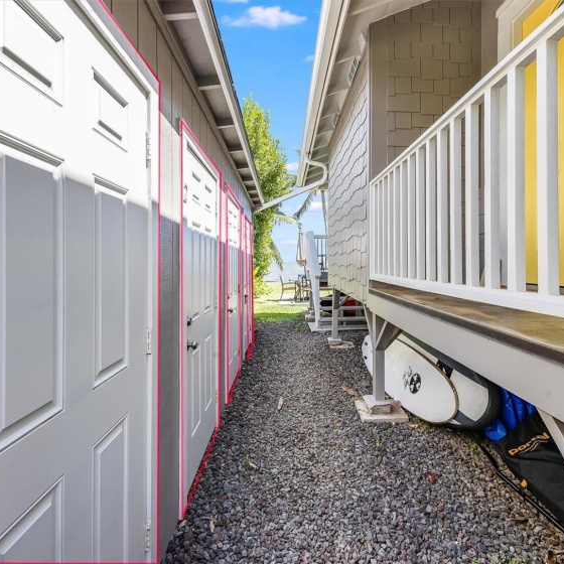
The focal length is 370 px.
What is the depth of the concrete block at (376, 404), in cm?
372.5
